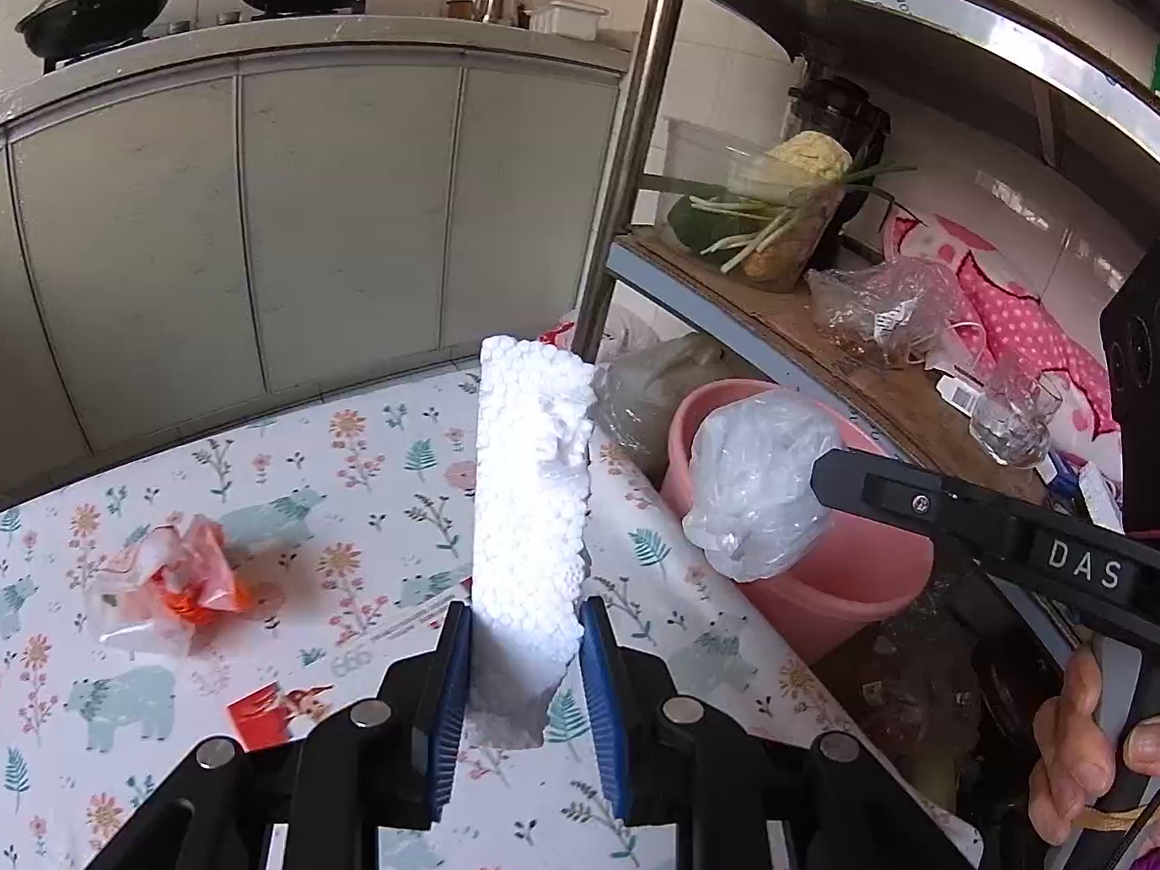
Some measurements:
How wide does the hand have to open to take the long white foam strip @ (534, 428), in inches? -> 1.0
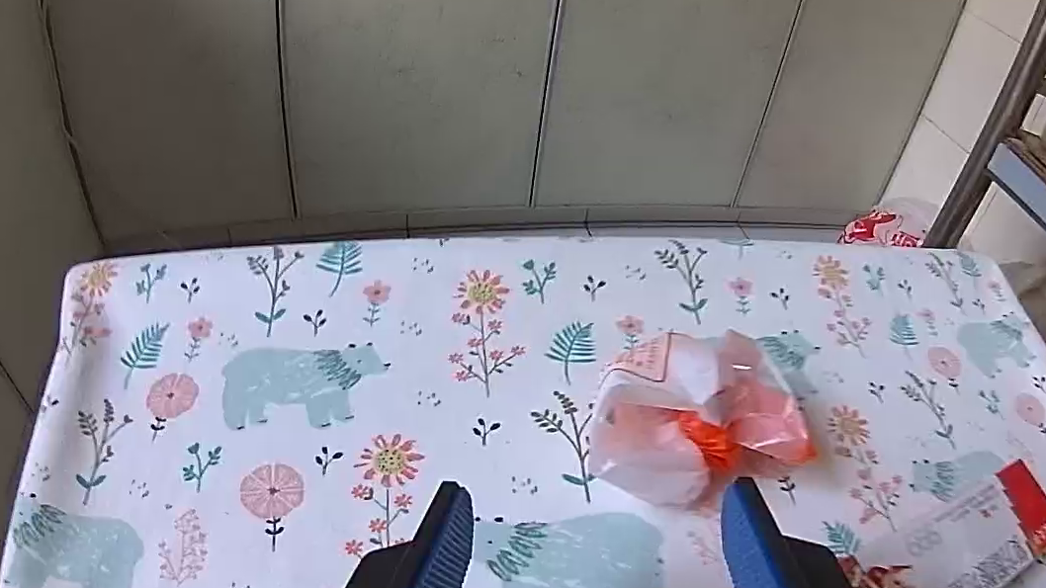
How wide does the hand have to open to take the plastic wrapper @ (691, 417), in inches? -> 2.7
